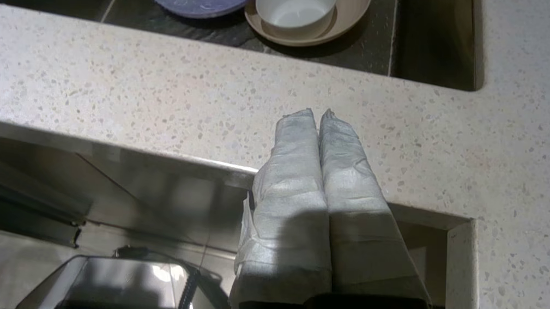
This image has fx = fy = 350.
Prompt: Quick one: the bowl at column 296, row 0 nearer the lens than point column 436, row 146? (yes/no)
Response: no

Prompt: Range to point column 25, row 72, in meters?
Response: 0.255

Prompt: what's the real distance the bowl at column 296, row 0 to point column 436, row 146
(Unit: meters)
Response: 0.402

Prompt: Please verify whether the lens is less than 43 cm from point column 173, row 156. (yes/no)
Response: yes

